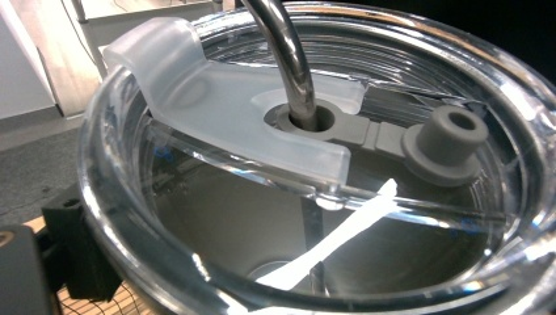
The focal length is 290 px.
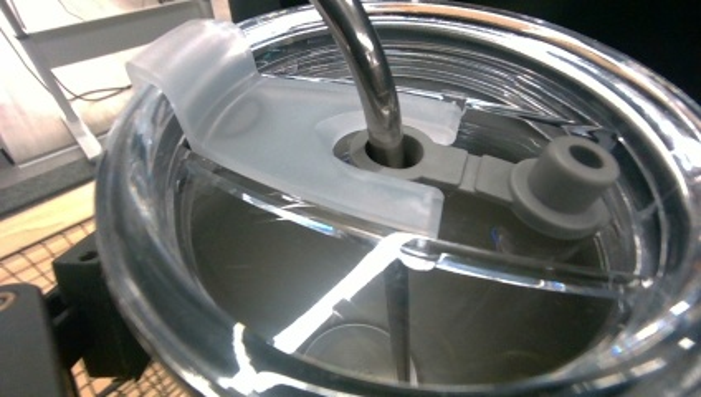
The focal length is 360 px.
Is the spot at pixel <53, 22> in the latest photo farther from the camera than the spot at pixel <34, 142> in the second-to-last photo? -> Yes.
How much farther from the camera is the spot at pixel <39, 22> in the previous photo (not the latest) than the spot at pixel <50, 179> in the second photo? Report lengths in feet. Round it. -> 1 ft.
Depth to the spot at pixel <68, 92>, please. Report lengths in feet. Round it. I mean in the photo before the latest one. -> 5 ft.
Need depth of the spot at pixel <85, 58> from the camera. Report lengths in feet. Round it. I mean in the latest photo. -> 5 ft.
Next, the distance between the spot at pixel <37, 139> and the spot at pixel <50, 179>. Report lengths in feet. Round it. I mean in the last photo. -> 1 ft.
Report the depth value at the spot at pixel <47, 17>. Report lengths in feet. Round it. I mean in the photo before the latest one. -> 6 ft.
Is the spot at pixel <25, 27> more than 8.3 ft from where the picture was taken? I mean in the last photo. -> No.
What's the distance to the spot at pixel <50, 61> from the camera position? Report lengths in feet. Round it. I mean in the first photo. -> 6 ft.
